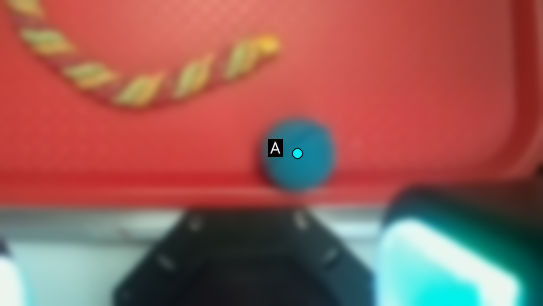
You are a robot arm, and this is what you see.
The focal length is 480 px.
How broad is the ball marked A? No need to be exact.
It measures about 39 millimetres.
